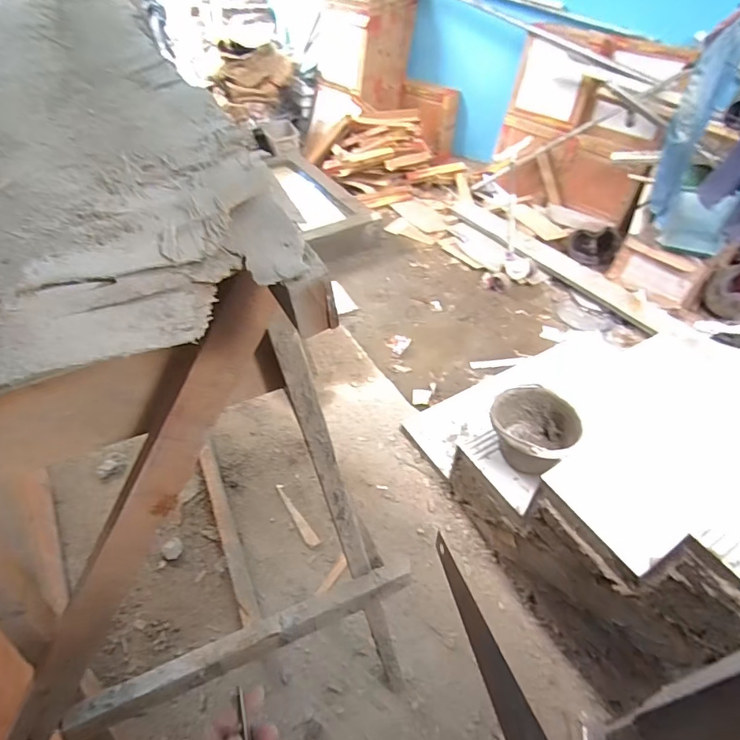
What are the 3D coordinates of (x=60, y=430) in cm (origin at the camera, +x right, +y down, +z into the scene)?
(-36.3, 7.1, 56.4)

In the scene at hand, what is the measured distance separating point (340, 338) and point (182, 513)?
0.954 metres

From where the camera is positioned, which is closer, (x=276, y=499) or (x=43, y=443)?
(x=43, y=443)

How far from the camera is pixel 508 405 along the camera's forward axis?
137.3 centimetres

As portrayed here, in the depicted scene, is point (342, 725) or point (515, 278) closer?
point (342, 725)

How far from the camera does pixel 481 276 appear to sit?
274.1 centimetres

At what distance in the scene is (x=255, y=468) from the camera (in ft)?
5.470

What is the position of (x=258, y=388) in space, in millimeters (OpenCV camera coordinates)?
(-152, 25, 655)

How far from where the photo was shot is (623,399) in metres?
1.738

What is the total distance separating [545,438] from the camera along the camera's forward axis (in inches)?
55.48

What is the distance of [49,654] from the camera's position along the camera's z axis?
2.096 feet

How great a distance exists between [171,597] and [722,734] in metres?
1.292

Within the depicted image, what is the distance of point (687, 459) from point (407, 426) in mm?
899

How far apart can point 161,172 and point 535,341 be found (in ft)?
7.119

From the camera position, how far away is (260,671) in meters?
1.258

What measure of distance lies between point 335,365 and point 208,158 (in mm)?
1613

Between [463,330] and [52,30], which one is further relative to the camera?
[463,330]

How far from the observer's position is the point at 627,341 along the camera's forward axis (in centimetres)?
241.5

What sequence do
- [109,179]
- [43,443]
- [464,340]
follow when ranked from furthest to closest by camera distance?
[464,340], [43,443], [109,179]

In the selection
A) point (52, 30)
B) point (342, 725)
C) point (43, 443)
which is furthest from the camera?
point (342, 725)

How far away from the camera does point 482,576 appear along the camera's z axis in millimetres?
1404

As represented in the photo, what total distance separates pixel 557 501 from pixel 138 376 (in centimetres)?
94.2

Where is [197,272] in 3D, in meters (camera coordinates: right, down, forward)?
(-0.125, -0.071, 0.348)
